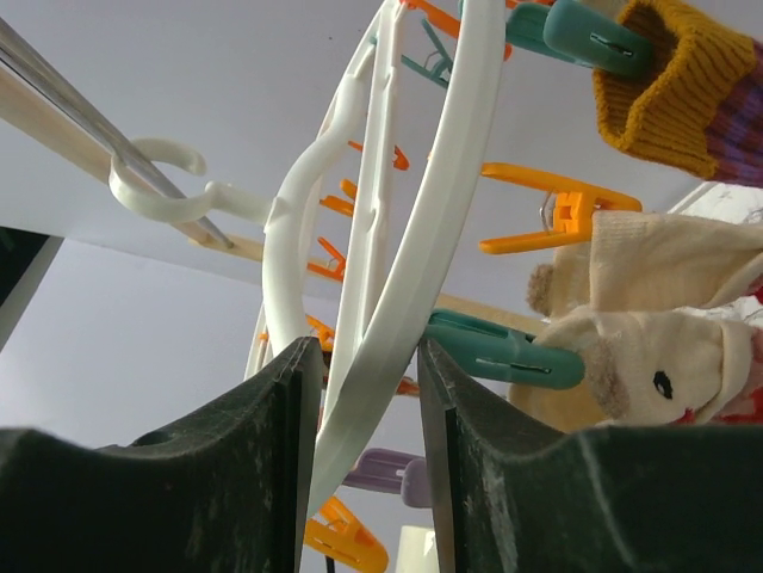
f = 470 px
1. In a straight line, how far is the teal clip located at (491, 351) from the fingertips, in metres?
It's 0.047 m.
